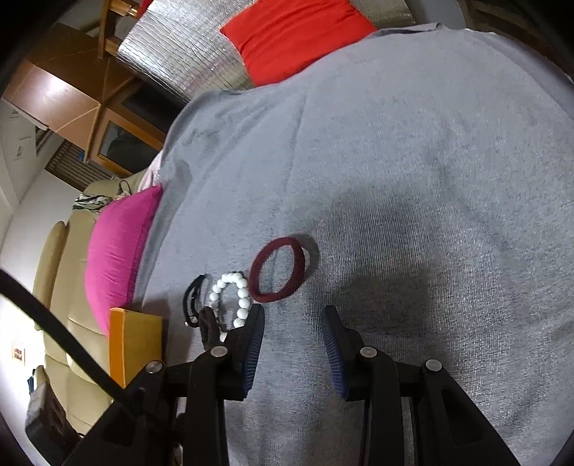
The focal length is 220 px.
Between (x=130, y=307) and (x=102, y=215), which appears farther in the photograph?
(x=102, y=215)

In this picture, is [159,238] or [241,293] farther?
[159,238]

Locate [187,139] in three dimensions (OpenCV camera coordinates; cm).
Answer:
(-25.2, -27.8, 44.8)

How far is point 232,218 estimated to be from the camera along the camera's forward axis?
0.255m

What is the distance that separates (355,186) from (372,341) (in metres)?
0.112

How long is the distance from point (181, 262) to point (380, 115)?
0.331 metres

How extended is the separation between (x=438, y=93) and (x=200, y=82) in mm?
933

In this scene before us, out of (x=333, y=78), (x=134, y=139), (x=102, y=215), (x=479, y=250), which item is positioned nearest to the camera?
(x=479, y=250)

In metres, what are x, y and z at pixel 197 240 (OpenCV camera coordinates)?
(-0.135, -0.018, 0.301)

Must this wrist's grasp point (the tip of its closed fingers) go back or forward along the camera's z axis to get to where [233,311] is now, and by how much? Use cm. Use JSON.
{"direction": "forward", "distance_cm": 6.5}

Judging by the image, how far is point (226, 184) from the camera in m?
0.308

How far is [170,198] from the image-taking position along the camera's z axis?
0.440 metres

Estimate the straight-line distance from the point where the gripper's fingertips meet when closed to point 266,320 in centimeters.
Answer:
4.5

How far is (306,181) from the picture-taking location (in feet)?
0.642

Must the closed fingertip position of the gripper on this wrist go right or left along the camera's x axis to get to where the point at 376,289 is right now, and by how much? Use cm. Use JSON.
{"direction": "right", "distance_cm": 5.0}

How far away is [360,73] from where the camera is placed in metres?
0.225

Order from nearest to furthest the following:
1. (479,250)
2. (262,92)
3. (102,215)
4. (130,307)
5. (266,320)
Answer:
(479,250) < (266,320) < (130,307) < (262,92) < (102,215)

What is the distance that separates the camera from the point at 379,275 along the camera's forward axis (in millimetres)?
126

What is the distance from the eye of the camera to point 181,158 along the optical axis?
0.458 metres

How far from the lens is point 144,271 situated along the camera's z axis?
0.406 m

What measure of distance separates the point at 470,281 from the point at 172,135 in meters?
0.670

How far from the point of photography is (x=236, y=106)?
42.6 centimetres

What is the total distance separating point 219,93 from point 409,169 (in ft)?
1.857

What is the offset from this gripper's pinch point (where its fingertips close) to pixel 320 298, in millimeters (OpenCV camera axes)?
(19, -6, 15)

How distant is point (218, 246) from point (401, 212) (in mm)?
201

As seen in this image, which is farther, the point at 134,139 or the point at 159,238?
the point at 134,139

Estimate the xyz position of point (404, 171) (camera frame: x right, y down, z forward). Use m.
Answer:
(0.083, -0.059, 0.137)
